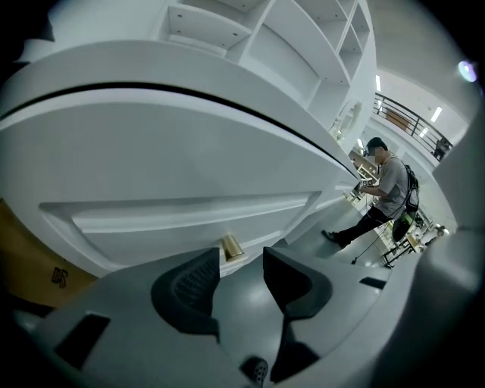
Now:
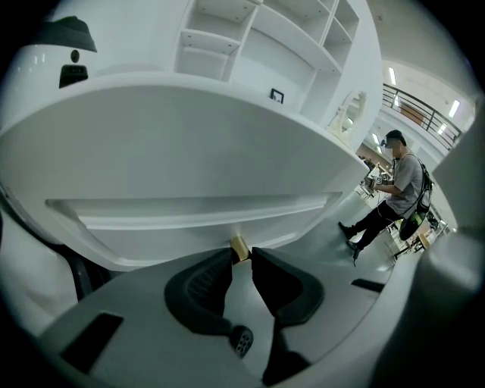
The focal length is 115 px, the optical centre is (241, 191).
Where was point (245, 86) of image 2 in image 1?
hidden
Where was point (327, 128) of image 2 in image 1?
hidden
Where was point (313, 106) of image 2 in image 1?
[316, 118]
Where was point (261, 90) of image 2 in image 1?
hidden
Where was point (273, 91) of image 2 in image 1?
hidden
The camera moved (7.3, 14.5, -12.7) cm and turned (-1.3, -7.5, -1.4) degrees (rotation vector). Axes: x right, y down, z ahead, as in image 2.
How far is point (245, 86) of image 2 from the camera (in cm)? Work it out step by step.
Match in image 1: hidden, so can't triangulate
Estimated depth ≈ 60.2 cm
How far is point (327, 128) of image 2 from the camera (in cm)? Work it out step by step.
Match in image 1: hidden, so can't triangulate
Estimated depth ≈ 101.9 cm
